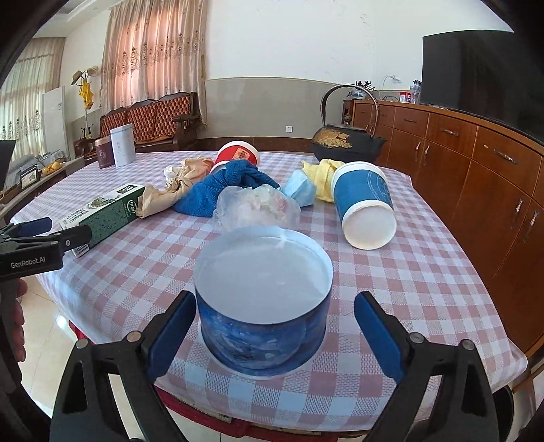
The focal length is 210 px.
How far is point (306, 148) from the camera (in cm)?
250.9
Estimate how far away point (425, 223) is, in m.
0.24
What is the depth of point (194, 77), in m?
1.86
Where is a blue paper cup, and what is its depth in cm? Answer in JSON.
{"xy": [359, 189], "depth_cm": 18.3}
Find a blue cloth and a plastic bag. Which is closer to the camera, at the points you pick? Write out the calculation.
Blue cloth: pixel (199, 201), depth: about 23.1 cm
Plastic bag: pixel (261, 206), depth: about 16.7 cm
Comparison: 16.7 < 23.1
Answer: plastic bag
